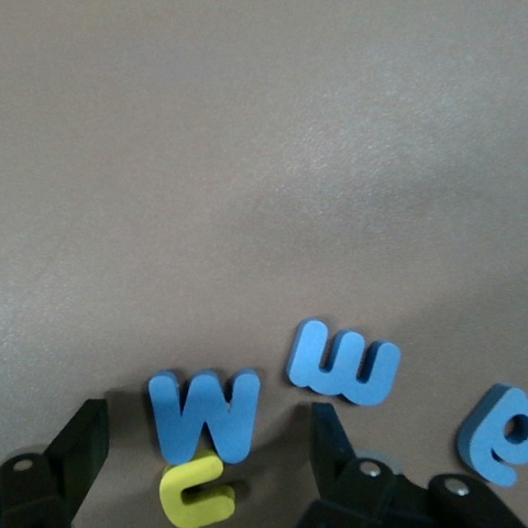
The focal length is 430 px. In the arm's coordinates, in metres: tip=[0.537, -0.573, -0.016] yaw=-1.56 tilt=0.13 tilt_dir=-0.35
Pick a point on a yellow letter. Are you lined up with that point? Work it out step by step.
Yellow letter: at (173, 492)
Going straight down, the gripper lands at: (208, 429)
Gap right in the picture ≈ -0.012 m
Gap up in the picture ≈ -0.017 m
Picture right, in the arm's axes = (cos(yaw), sin(yaw)) = (cos(-1.56), sin(-1.56)) = (0.011, -1.000)
Picture up, in the arm's axes = (-sin(yaw), cos(yaw)) = (1.000, 0.011)
Move = gap right * picture right + gap up * picture up = -0.012 * (0.011, -1.000) + (-0.017) * (1.000, 0.011) = (-0.017, 0.012) m
Target = tip + move = (0.537, -0.573) + (-0.017, 0.012) = (0.520, -0.561) m
Distance to move = sqrt((-0.017)^2 + 0.012^2) = 0.021 m
Lined up (within 0.02 m)? 0.021 >= 0.02, so no
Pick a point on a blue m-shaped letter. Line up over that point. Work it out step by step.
Blue m-shaped letter: at (344, 364)
Going straight down, the gripper lands at: (208, 429)
Gap right in the picture ≈ 0.049 m
Gap up in the picture ≈ 0.026 m
Picture right, in the arm's axes = (cos(yaw), sin(yaw)) = (cos(-1.56), sin(-1.56)) = (0.011, -1.000)
Picture up, in the arm's axes = (-sin(yaw), cos(yaw)) = (1.000, 0.011)
Move = gap right * picture right + gap up * picture up = 0.049 * (0.011, -1.000) + 0.026 * (1.000, 0.011) = (0.027, -0.049) m
Target = tip + move = (0.537, -0.573) + (0.027, -0.049) = (0.564, -0.622) m
Distance to move = sqrt(0.027^2 + (-0.049)^2) = 0.056 m
Already lined up (within 0.02 m)? 0.056 >= 0.02, so no
